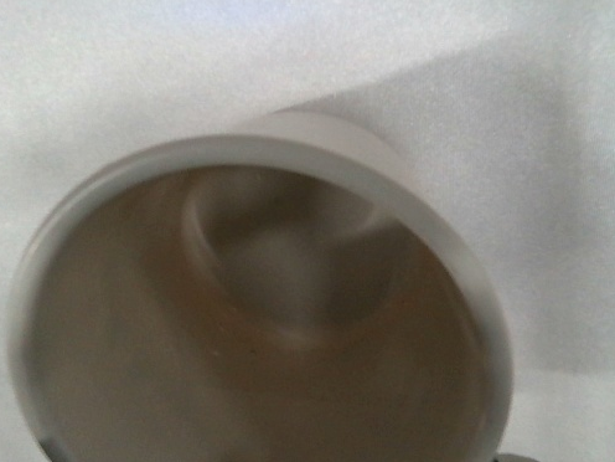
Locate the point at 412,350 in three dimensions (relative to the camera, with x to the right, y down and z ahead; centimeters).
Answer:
(3.1, 3.5, 14.1)

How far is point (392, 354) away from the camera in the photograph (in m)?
0.15

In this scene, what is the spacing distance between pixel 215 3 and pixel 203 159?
0.07 metres

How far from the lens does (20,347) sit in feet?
0.33

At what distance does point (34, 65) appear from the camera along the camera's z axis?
15.7cm

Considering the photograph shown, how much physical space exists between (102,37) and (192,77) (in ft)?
0.10

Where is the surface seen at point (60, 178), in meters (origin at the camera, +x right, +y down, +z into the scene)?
(-0.085, -0.018, 0.169)

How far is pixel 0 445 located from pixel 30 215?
10.9cm

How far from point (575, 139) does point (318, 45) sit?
0.08 meters

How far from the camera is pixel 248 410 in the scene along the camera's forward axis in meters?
0.14

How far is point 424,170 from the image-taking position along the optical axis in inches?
6.02

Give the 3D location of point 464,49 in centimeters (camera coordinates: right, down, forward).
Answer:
(4.7, -5.4, 14.0)

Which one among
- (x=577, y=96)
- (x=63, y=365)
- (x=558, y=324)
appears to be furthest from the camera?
(x=558, y=324)

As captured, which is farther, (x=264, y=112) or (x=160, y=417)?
(x=264, y=112)

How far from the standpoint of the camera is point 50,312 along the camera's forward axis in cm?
10.4

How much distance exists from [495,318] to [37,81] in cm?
15.6

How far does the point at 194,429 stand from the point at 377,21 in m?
0.13

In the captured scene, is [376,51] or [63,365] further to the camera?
[376,51]

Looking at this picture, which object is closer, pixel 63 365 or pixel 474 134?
pixel 63 365

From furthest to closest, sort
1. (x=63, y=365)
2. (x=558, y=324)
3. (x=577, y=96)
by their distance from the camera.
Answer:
(x=558, y=324) > (x=577, y=96) > (x=63, y=365)

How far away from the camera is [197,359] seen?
14.7 cm

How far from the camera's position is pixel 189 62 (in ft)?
0.50

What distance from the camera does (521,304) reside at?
16.3 centimetres
